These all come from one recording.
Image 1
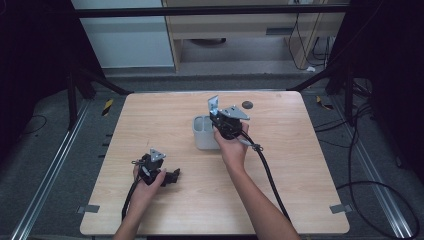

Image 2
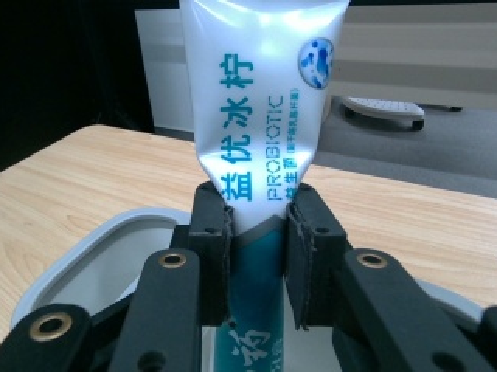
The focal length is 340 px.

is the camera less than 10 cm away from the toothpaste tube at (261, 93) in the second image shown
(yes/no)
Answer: yes
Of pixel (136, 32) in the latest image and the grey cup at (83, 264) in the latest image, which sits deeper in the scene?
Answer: pixel (136, 32) in the latest image
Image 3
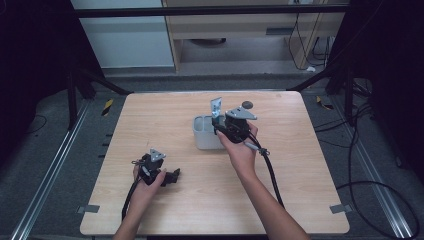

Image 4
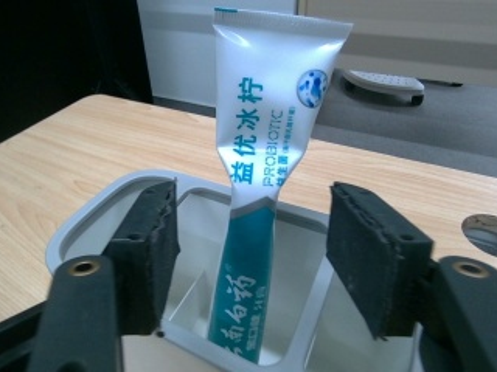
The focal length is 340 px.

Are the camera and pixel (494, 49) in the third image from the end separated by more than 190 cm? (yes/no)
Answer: no
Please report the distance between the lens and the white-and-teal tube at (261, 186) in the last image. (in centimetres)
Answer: 12.0 cm
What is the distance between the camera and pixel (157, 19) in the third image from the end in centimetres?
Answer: 139.2 cm
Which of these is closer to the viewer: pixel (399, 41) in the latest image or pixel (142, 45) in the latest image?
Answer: pixel (399, 41) in the latest image
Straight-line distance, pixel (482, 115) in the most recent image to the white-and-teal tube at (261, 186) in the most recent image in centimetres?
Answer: 182.6 cm
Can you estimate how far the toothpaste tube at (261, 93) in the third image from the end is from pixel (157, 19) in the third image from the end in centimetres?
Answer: 152.6 cm
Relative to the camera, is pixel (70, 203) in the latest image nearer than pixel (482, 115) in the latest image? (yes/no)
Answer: yes
